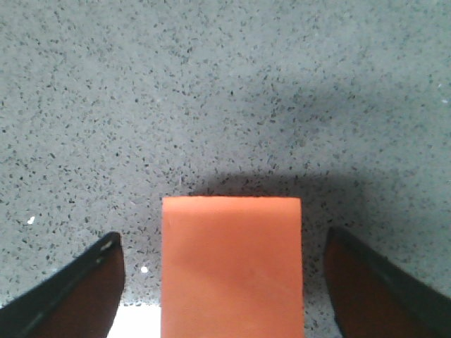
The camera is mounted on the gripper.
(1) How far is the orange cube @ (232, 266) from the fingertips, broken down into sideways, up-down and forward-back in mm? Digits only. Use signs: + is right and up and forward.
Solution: (1, -20, 21)
